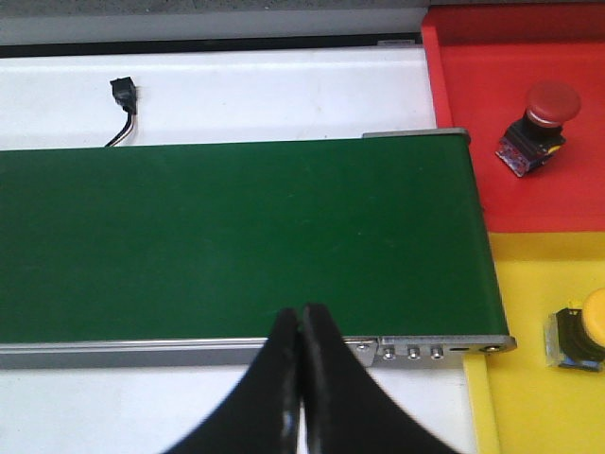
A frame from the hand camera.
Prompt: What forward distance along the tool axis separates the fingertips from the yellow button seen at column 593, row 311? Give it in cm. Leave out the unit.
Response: 13.8

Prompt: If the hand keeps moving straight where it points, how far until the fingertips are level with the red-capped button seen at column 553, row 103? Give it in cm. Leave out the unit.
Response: 25.5

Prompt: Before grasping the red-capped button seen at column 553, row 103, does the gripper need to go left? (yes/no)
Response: No.

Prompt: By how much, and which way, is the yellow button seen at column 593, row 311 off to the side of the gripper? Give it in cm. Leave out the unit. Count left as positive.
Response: -16.6

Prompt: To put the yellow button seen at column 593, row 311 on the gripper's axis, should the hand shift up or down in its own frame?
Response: down

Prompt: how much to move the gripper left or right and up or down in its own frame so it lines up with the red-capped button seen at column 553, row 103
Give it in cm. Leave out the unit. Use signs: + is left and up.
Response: (-18.1, 2.7)

